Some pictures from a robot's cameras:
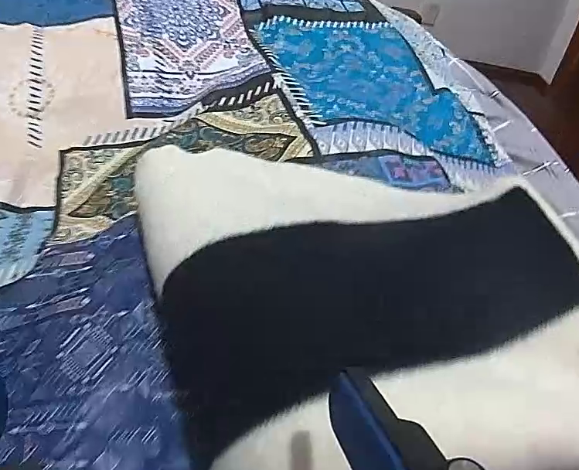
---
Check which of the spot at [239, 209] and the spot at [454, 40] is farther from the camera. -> the spot at [454, 40]
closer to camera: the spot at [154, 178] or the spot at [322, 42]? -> the spot at [154, 178]
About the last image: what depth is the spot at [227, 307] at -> 19.6 centimeters
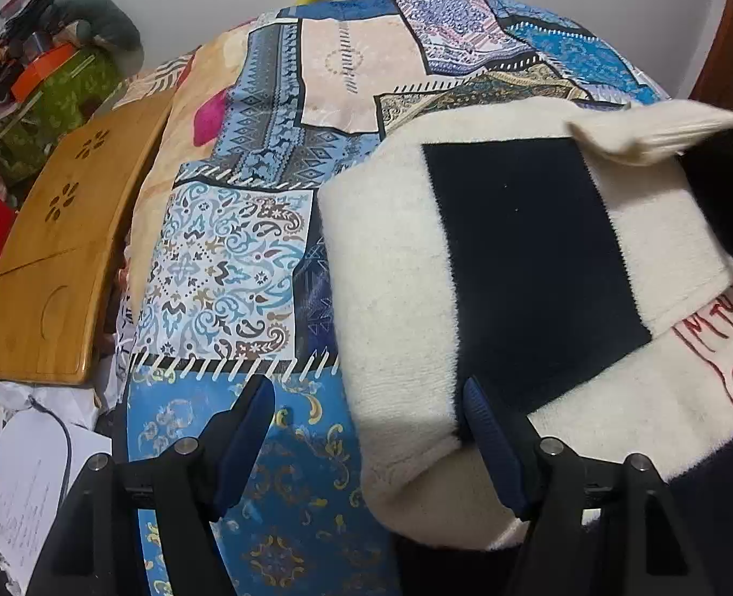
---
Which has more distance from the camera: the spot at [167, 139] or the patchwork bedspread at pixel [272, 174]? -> the spot at [167, 139]
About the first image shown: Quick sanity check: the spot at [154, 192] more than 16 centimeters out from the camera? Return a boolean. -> true
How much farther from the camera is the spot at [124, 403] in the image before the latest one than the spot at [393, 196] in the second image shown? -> 6.2 centimeters
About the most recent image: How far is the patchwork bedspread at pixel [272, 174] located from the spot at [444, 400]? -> 22.3 centimeters
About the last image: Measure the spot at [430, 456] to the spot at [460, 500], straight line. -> 2.1 centimeters
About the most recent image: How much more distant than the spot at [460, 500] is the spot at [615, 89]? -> 15.0 centimeters
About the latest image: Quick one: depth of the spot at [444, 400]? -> 10.9 centimeters
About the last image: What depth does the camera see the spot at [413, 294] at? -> 13.2 centimeters
